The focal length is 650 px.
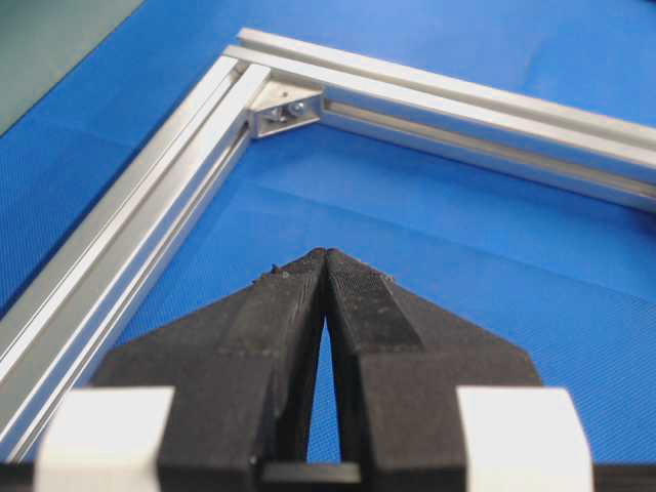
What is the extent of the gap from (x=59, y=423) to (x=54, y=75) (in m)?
0.344

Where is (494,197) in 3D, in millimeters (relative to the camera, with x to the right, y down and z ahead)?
(84, -21, 309)

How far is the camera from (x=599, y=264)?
0.929 ft

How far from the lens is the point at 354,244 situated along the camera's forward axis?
11.38 inches

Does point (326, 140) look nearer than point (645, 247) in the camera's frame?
No

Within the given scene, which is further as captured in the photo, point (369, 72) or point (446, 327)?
point (369, 72)

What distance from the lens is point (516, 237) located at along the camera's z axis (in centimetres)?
29.3

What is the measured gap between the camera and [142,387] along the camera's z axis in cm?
6.8

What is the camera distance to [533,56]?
0.385m

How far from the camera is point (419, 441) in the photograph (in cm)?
6.1

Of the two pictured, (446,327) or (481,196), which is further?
(481,196)

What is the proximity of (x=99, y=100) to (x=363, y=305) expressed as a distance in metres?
0.296

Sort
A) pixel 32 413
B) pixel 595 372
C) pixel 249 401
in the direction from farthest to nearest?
pixel 595 372 > pixel 32 413 > pixel 249 401

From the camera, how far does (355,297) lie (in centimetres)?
10.3

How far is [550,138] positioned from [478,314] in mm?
90

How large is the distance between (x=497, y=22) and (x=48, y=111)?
272 mm

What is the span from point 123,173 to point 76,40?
0.143 m

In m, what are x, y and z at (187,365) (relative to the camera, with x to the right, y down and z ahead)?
(-0.014, 0.014, 0.071)

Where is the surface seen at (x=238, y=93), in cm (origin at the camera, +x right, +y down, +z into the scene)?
(-3.9, -7.3, 32.2)

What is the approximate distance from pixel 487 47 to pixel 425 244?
0.537 ft

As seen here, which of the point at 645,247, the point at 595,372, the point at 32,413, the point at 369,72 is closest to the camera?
the point at 32,413

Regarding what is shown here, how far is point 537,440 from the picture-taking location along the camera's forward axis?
0.202 feet

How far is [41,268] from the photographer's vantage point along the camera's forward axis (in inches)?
10.96
